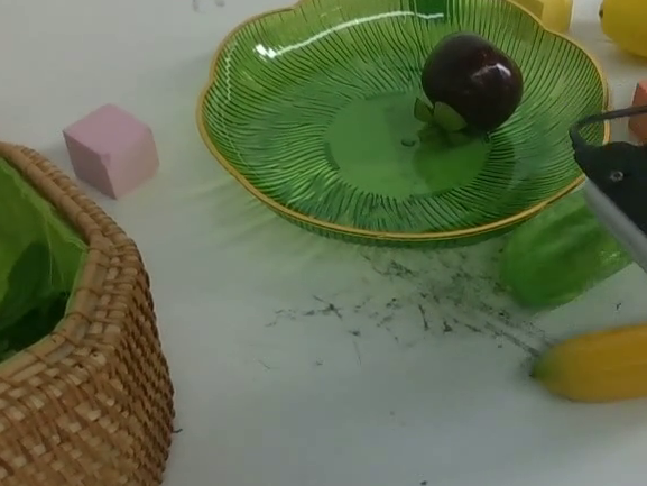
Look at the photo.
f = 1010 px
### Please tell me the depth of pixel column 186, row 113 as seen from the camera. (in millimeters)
Roughly 662 mm from the viewpoint.

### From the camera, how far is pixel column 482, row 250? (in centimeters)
About 56.9 cm from the camera.

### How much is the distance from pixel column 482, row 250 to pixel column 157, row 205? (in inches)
Roughly 7.5 in in a straight line.

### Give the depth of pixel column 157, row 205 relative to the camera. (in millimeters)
The camera is 604 mm from pixel column 157, row 205.

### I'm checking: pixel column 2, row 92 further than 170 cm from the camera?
No

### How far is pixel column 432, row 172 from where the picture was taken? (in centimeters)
The camera is 60.4 cm from pixel column 432, row 172.

